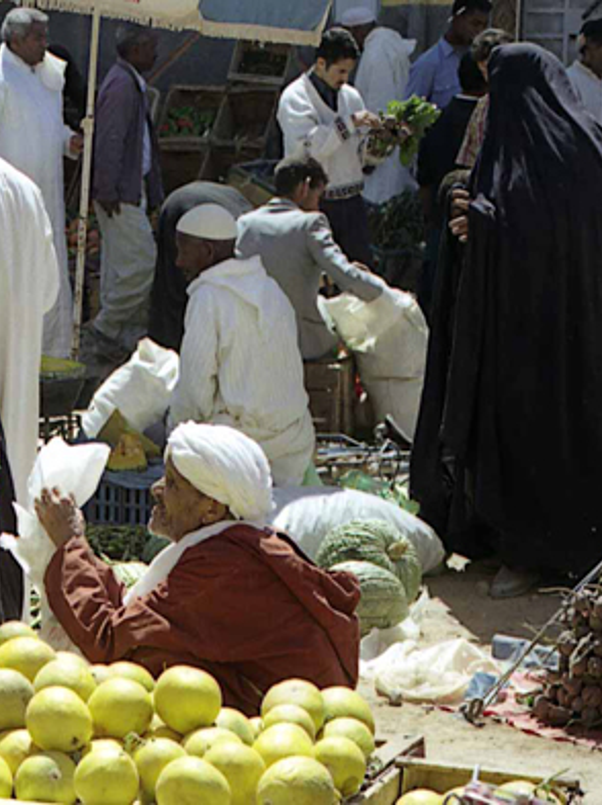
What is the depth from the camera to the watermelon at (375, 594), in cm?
684.0
